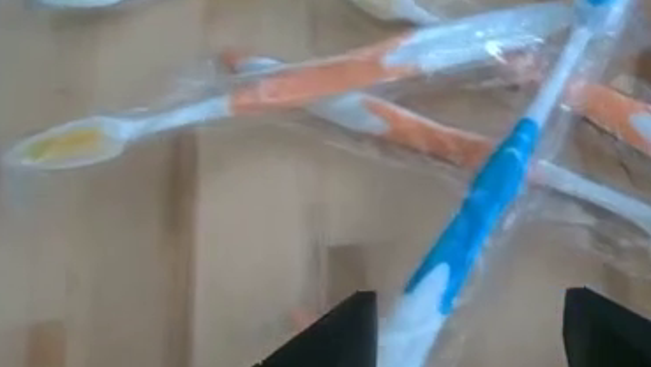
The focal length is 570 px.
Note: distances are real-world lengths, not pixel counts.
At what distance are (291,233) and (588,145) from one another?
9.5cm

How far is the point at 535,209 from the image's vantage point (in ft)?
0.52

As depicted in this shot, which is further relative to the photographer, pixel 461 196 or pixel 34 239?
pixel 34 239

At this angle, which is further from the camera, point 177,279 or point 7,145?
point 7,145

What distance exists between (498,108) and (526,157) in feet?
0.08

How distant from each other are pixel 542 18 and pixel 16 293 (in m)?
0.19

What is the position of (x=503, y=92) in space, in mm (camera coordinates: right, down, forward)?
(56, -29, 174)

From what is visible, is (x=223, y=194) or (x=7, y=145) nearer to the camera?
(x=223, y=194)

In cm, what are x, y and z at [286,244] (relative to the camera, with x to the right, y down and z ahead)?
(-1.1, 1.9, 18.2)

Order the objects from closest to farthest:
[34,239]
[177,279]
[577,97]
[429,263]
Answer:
[429,263], [577,97], [177,279], [34,239]

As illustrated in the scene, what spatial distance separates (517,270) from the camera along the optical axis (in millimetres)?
156

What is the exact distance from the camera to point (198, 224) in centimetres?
19.4

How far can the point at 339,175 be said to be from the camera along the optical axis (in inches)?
7.27

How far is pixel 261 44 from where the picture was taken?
0.21m

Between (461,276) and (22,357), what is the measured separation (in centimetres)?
14.4

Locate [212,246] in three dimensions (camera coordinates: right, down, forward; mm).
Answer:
(-35, 20, 190)

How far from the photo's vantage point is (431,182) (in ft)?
0.57

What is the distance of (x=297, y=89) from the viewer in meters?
0.19

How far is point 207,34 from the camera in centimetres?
22.2

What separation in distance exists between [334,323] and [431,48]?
0.11 metres

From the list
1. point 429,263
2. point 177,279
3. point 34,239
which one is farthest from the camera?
point 34,239

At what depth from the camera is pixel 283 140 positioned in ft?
0.64
